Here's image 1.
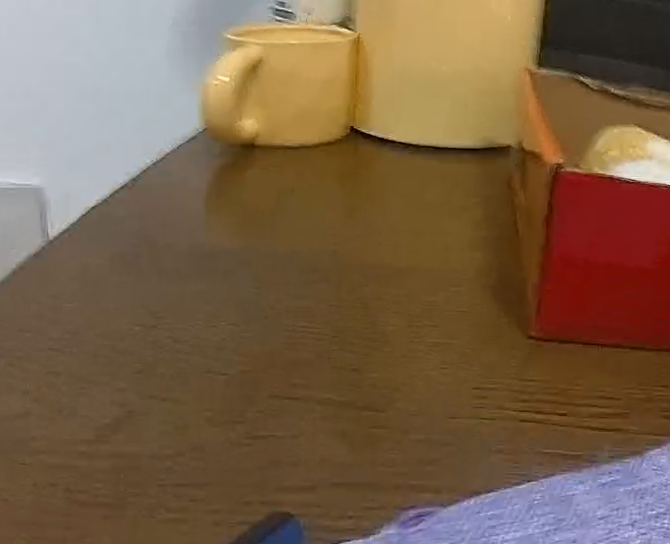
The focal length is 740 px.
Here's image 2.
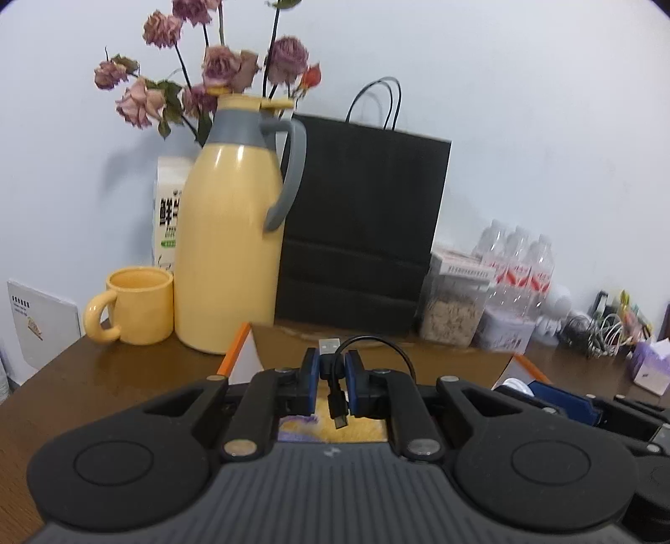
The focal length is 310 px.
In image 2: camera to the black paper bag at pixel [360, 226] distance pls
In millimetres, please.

472

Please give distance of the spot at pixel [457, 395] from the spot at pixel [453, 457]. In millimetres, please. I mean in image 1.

34

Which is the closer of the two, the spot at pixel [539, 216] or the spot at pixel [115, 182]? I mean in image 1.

spot at pixel [539, 216]

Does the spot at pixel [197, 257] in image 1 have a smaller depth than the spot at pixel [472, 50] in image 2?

yes

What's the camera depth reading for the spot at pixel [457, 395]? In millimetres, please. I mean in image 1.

249

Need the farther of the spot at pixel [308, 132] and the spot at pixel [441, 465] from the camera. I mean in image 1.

spot at pixel [308, 132]

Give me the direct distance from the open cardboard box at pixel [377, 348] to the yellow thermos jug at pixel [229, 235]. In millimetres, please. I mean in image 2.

202

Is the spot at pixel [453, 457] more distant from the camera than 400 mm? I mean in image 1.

no

